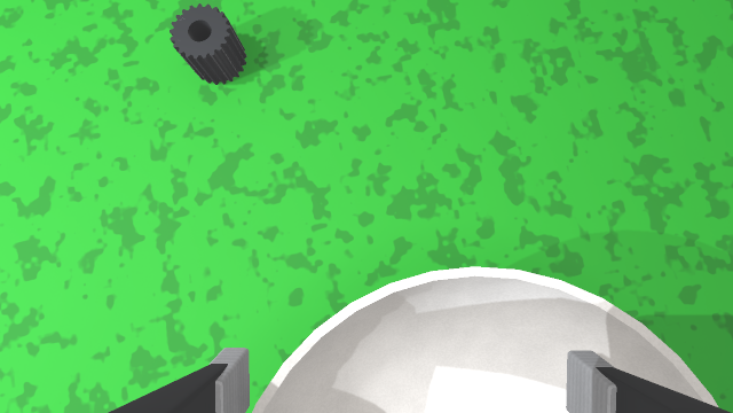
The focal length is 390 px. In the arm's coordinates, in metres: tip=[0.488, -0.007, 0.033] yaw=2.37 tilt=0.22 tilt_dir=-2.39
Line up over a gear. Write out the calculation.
Gear: pixel (213, 52)
Going straight down, the gripper lands at: (399, 360)
Offset right in the image ≈ -0.077 m
Offset up in the image ≈ 0.122 m
Image right, in the arm's axes = (cos(yaw), sin(yaw)) = (cos(2.37), sin(2.37)) = (-0.717, 0.697)
Image up, in the arm's axes = (-sin(yaw), cos(yaw)) = (-0.697, -0.717)
Move = offset right × image right + offset up × image up = -0.077 × (-0.717, 0.697) + 0.122 × (-0.697, -0.717) = (-0.030, -0.141) m
New position = tip + move = (0.488, -0.007) + (-0.030, -0.141) = (0.458, -0.148) m
Length of the move = √((-0.030)² + (-0.141)²) = 0.144 m
Lined up before moving (within 0.02 m)? 0.144 ≥ 0.02, so no
